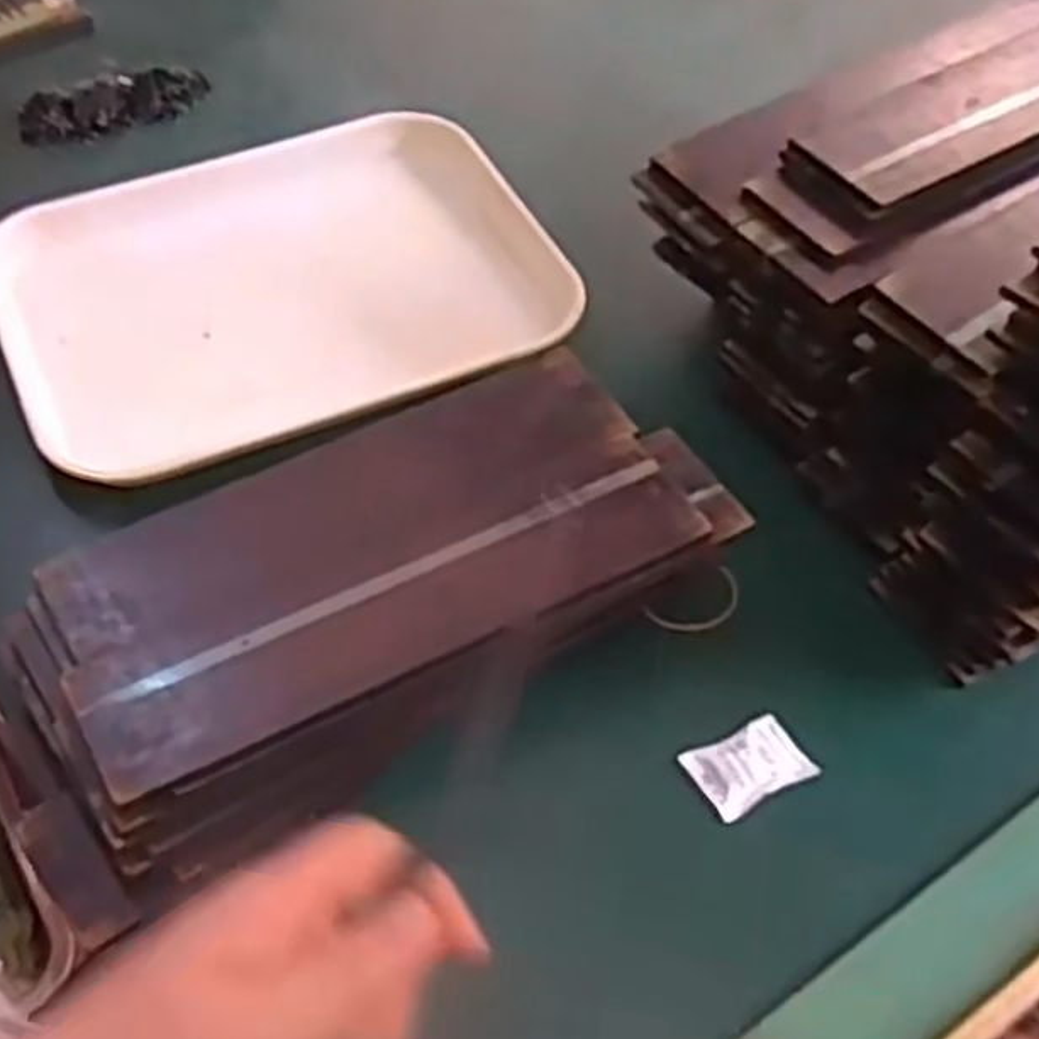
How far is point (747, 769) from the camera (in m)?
0.510
